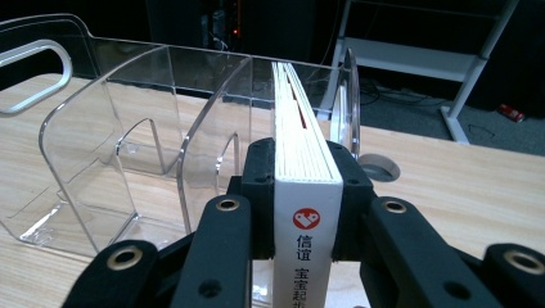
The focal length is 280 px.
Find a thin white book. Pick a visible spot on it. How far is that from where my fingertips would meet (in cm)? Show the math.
Where the fingertips would meet: at (294, 170), depth ~ 11.2 cm
Thin white book: at (302, 159), depth ~ 8.2 cm
Ahead = object depth - fingertip depth = 8.2 - 11.2 = -3.0 cm
Right of the fingertips ~ 0.0 cm
Down from the fingertips ~ -0.5 cm
Total distance = sqrt(ahead**2 + right**2 + down**2) = sqrt((-3.0)**2 + 0.0**2 + (-0.5)**2) = 3.0 cm
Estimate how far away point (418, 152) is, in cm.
35.1
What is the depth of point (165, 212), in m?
0.258
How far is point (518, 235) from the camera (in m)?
0.259
